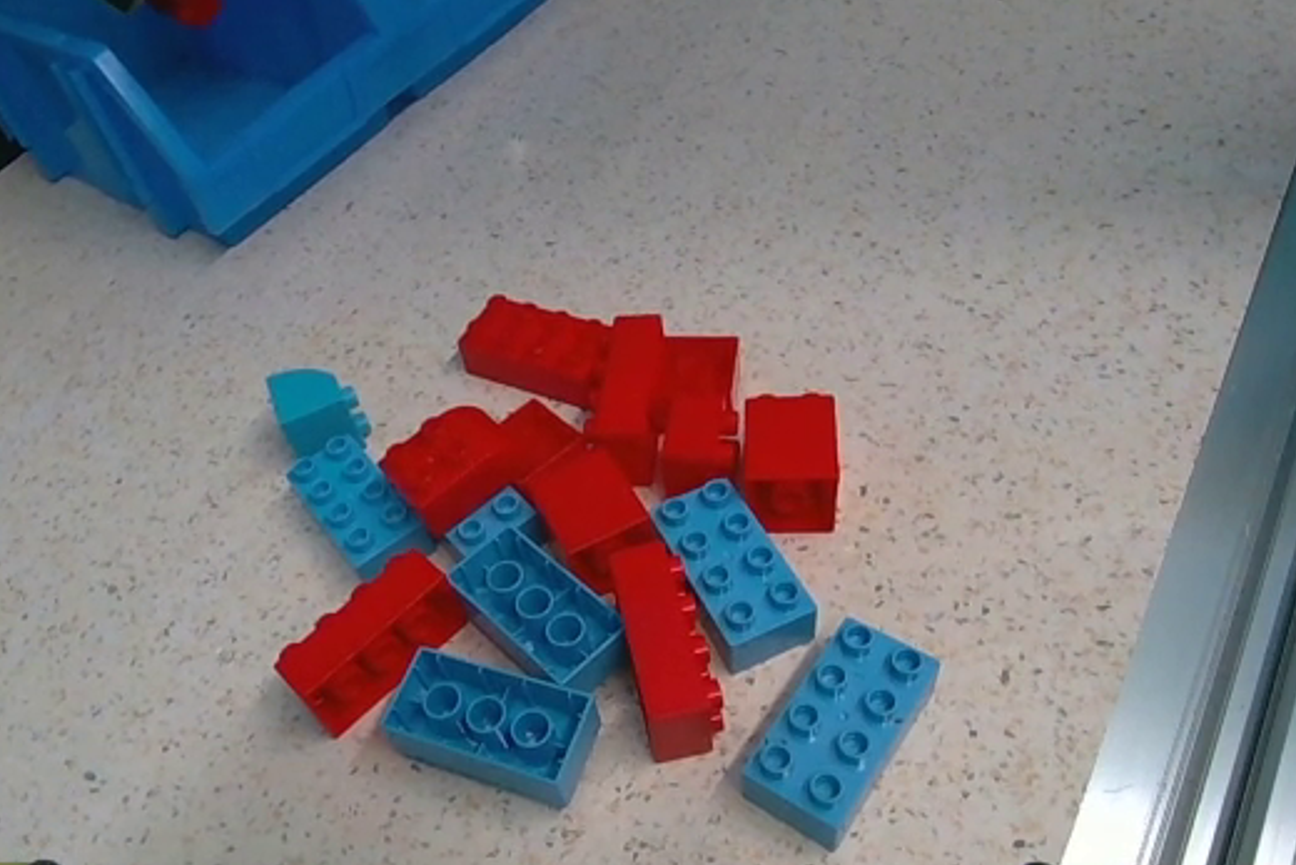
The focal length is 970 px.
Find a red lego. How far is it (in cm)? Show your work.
Pixel: (345, 664)
Edge pixels: (303, 699), (445, 577)
Span in pixels = √((445 - 303)² + (699 - 577)²) = 187 px
True span ≈ 6.2 cm
Distance from the camera = focal length · true span / span in pixels = 970 · 6.2 / 187 = 32.2 cm
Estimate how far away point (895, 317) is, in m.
0.403
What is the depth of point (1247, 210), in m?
0.397
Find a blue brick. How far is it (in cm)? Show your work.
Pixel: (843, 724)
Edge pixels: (783, 818), (894, 638)
Span in pixels = √((894 - 783)² + (818 - 638)²) = 211 px
True span ≈ 6.6 cm
Distance from the camera = focal length · true span / span in pixels = 970 · 6.6 / 211 = 30.3 cm
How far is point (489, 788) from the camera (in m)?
0.319
